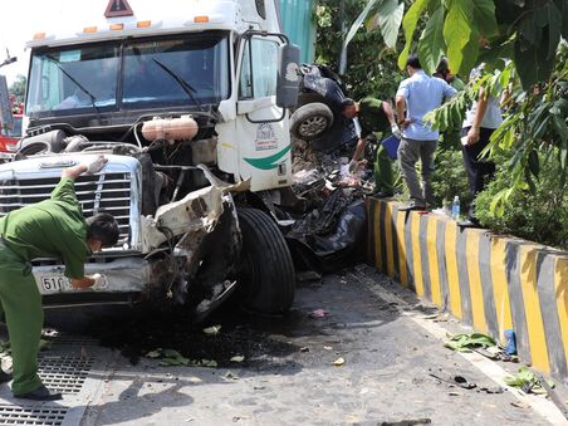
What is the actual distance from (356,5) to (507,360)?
28.0ft

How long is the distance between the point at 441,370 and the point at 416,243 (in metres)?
2.34

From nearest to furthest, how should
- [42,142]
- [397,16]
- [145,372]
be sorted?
[397,16] < [145,372] < [42,142]

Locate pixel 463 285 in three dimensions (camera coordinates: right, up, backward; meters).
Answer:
(1.45, -0.59, -6.04)

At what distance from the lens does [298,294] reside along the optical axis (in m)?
7.43

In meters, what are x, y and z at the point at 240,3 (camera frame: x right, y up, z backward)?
(-0.42, 2.05, -7.20)

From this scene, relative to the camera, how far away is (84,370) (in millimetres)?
5028

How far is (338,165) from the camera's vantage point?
1043 cm

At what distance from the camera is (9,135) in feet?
30.1

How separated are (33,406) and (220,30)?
381 centimetres

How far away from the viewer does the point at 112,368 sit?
507cm

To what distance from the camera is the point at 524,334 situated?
16.3 ft

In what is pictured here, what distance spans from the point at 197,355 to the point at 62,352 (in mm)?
1016

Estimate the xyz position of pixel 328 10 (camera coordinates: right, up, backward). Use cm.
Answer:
(77, 352, -1291)

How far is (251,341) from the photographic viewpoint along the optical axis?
5780 millimetres

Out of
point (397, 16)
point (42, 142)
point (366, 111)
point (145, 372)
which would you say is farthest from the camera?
point (366, 111)

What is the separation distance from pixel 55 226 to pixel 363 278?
4351 millimetres

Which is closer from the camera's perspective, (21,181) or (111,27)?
(21,181)

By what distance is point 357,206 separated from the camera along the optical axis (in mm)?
8906

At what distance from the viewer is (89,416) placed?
13.7 ft

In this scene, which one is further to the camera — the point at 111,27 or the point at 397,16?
the point at 111,27

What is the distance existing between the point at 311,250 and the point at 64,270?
141 inches

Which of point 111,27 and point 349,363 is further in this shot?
point 111,27
